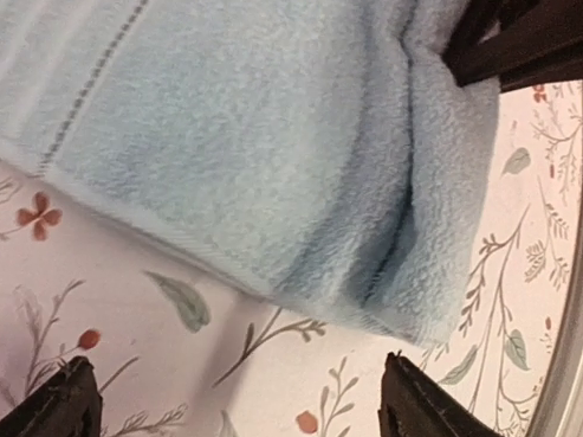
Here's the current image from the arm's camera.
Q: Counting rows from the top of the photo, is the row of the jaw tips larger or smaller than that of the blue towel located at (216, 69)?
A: larger
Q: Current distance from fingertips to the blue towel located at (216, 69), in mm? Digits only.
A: 97
